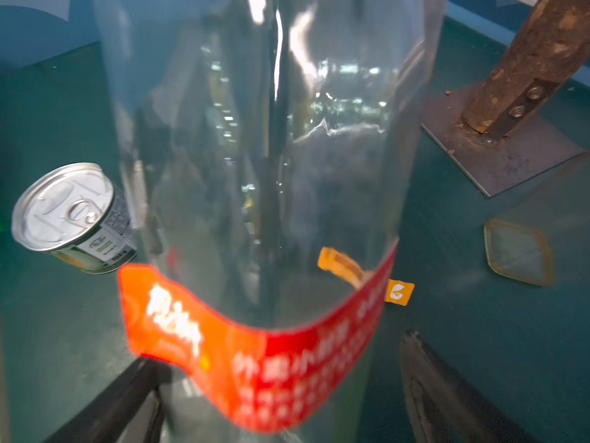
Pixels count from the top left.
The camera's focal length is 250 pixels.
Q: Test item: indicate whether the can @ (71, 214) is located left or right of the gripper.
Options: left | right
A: left
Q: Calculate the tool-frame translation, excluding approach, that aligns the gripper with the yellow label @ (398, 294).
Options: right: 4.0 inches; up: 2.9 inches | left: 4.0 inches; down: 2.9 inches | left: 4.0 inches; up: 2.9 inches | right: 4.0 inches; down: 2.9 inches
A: right: 4.0 inches; down: 2.9 inches
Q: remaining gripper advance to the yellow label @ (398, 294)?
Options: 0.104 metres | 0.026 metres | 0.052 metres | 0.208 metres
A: 0.104 metres
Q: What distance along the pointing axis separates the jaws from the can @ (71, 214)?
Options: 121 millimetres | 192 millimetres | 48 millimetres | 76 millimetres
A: 121 millimetres
